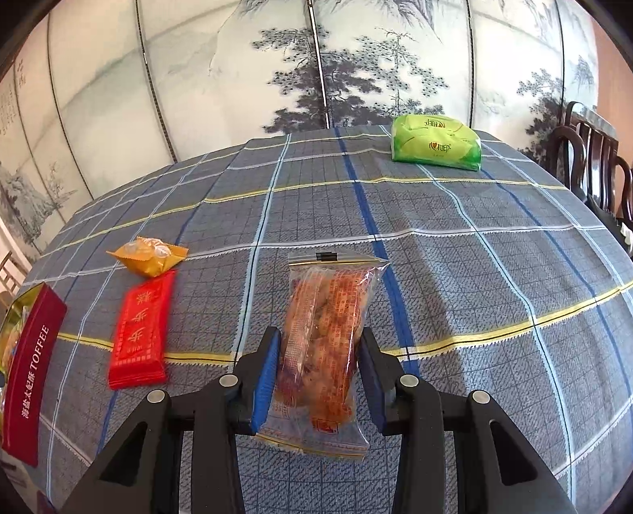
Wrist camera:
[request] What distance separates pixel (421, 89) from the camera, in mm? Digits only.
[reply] 557
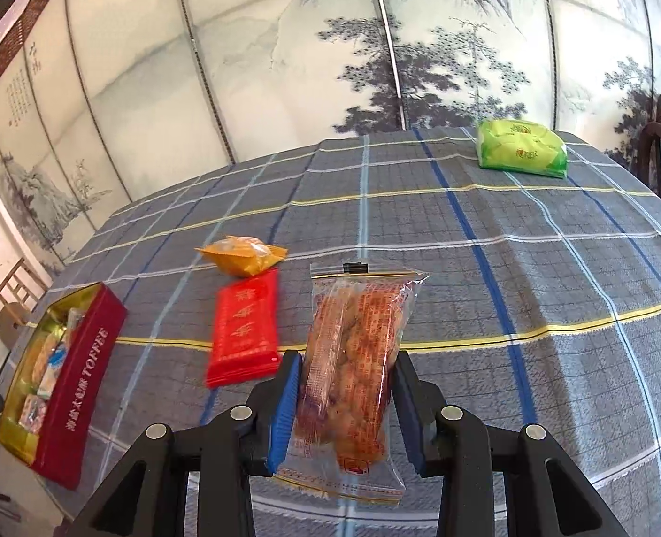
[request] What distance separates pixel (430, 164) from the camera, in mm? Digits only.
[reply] 391
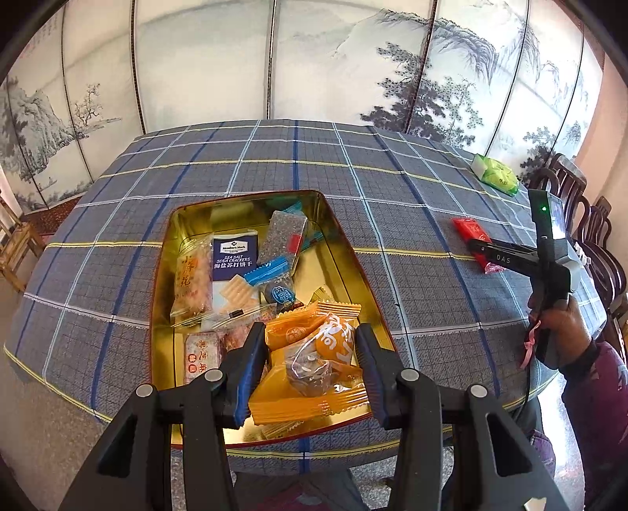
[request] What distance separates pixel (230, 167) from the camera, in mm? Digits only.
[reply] 387
